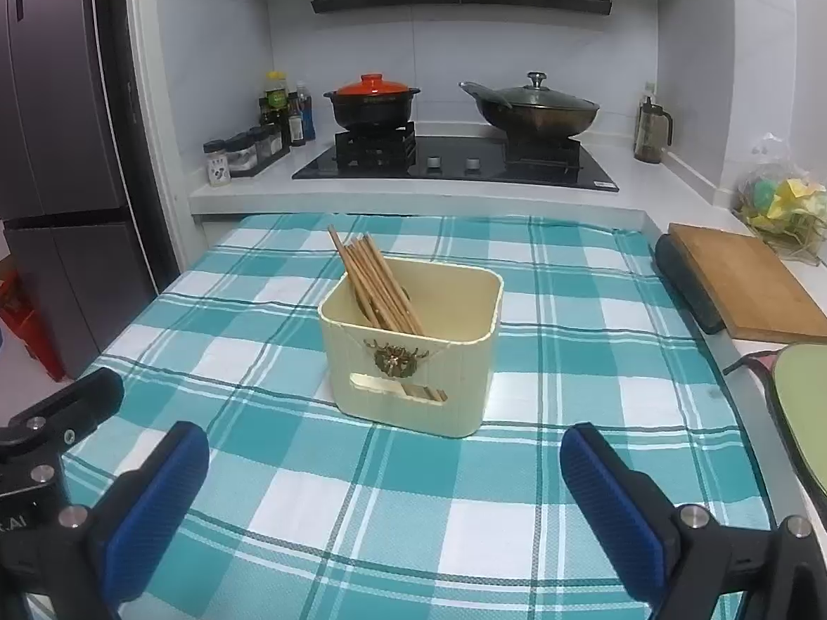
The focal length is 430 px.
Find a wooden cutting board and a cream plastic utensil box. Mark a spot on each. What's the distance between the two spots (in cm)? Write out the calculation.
Wooden cutting board: at (747, 306), depth ≈ 41.0 cm
Cream plastic utensil box: at (387, 376), depth ≈ 38.9 cm
Gap in the image plane ≈ 47.0 cm
Depth gap = 41.0 − 38.9 = 2.1 cm
Straight-line distance = √(gap in the image plane² + depth gap²) = √(47.0² + 2.1²) = 47.0 cm
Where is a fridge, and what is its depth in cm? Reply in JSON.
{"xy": [39, 110], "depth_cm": 84.6}
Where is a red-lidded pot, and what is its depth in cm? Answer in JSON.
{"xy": [375, 103], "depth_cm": 98.5}
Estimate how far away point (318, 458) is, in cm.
39.8
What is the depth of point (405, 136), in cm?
108.3
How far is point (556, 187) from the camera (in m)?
0.84
